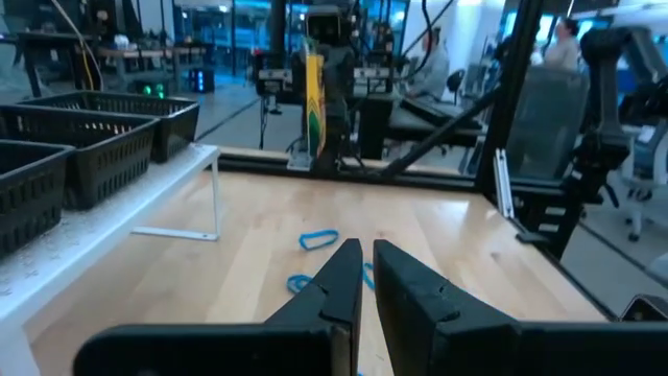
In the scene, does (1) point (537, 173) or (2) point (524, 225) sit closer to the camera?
(2) point (524, 225)

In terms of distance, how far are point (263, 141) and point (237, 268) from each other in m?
0.943

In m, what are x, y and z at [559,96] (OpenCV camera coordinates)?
(1.214, -0.516, 1.821)

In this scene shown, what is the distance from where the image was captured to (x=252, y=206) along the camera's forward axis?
1.948 ft

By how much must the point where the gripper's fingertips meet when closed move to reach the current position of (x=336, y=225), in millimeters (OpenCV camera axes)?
(-10, 36, 452)

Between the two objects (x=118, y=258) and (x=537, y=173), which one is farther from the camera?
(x=537, y=173)

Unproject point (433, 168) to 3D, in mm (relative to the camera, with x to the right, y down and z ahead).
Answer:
(241, -57, 841)

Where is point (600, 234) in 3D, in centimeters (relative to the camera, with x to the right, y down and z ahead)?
(195.2, 31.7, 247.3)

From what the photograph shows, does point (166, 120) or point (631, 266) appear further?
point (631, 266)

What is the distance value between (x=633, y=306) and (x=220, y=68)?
5200 millimetres

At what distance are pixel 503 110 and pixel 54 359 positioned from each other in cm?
77.2

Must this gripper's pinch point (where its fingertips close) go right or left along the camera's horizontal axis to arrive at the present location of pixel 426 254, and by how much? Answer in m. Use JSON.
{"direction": "right", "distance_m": 0.124}

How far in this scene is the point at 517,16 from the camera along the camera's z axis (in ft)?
2.085

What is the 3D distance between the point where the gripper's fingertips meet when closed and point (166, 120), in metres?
0.305

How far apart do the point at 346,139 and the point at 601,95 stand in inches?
22.21

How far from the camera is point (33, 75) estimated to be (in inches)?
127.70

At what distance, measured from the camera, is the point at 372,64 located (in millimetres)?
455

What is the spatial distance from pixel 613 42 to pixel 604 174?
282 millimetres

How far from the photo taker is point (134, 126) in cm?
32.2

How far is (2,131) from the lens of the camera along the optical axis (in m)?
0.315

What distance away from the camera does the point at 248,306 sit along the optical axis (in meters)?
0.370

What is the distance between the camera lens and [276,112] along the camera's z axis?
119.6cm

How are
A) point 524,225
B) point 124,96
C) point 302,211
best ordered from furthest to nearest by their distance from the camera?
point 524,225, point 302,211, point 124,96

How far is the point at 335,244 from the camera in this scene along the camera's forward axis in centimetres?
50.6

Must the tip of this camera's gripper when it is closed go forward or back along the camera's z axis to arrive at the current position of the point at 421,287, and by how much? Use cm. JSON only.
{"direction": "back", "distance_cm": 3.8}

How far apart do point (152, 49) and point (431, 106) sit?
14.513 feet

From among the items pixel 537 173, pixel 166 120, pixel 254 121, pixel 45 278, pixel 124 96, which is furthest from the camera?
pixel 254 121
